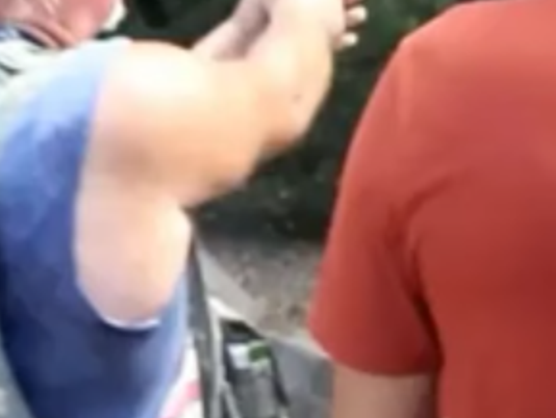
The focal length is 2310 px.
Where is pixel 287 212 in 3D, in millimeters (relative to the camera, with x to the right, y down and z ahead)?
(31, 12, 7492)

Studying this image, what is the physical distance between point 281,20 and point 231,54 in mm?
72

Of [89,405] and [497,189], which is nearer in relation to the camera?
[497,189]

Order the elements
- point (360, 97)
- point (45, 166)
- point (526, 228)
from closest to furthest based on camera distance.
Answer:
point (526, 228)
point (45, 166)
point (360, 97)

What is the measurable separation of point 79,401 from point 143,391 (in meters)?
0.07

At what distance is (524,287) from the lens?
189 cm

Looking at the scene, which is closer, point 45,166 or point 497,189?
point 497,189

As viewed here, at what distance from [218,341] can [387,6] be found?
4.23m

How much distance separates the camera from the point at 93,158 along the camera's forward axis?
8.12ft

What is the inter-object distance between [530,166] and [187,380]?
917 mm

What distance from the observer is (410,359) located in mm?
2026

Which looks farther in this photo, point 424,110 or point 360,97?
point 360,97

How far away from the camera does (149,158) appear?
247 cm

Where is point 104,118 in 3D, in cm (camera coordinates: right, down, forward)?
(-18, -10, 247)

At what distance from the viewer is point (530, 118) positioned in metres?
1.87

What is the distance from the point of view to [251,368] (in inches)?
113

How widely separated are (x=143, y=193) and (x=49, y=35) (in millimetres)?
289

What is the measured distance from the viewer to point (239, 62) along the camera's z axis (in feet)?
8.67

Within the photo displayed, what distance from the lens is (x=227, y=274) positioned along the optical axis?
7302 mm

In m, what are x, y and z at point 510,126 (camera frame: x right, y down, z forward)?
(0.19, -0.07, 1.87)

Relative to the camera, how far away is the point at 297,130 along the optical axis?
8.78ft

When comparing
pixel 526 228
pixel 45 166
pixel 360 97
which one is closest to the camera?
pixel 526 228

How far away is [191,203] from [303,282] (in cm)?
476
